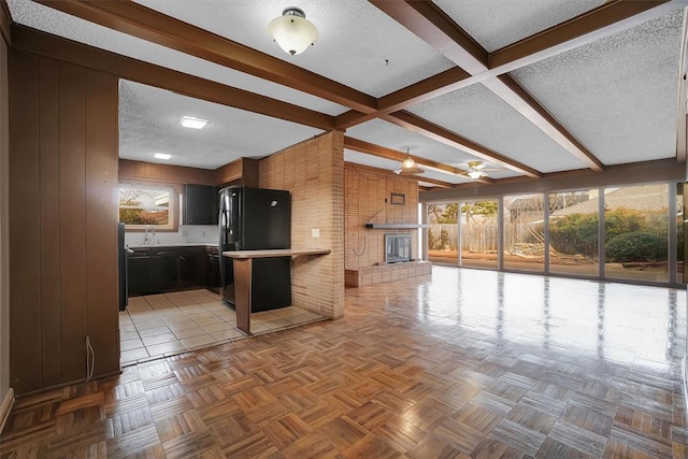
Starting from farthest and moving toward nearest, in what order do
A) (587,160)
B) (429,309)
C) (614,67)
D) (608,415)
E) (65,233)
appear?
1. (587,160)
2. (429,309)
3. (614,67)
4. (65,233)
5. (608,415)

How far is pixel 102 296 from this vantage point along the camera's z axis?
2.44 m

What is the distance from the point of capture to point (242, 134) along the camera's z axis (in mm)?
4375

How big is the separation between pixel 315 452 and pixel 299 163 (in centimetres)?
378

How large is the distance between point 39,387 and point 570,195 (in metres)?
9.60

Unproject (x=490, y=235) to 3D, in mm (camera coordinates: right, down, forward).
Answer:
(4541, 200, 9578)

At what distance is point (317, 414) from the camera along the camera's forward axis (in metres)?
1.95

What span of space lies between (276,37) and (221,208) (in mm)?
3268

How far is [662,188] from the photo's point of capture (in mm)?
6375

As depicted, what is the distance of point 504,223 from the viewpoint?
8.66 metres

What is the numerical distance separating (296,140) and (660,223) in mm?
7542

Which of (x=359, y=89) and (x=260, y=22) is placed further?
(x=359, y=89)

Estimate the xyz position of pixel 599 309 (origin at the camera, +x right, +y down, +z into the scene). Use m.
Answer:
(3.70, 1.15, 4.49)

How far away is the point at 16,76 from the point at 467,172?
7445 mm

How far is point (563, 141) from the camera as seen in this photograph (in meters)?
4.65

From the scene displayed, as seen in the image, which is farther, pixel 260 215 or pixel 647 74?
pixel 260 215

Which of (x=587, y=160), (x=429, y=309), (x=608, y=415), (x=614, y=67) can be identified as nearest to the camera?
(x=608, y=415)

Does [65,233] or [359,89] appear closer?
[65,233]

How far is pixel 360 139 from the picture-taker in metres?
5.01

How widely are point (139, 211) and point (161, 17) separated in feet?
16.5

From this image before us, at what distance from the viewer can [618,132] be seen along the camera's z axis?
458 centimetres

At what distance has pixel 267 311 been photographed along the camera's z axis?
444 cm

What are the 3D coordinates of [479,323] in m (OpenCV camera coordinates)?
(1.68, 1.16, 3.82)
